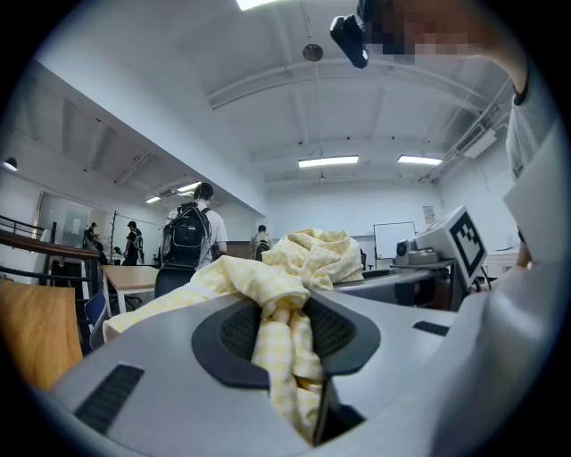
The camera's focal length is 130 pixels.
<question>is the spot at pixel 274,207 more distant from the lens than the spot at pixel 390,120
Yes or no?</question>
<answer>Yes.</answer>
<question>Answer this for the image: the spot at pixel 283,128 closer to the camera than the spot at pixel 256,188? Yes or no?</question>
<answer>Yes.</answer>
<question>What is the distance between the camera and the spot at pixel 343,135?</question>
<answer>2.25m.</answer>
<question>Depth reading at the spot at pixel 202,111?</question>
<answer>1.38m.</answer>
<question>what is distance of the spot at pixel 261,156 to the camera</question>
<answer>2.82m.</answer>
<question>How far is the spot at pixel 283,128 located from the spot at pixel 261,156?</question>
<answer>0.85m.</answer>
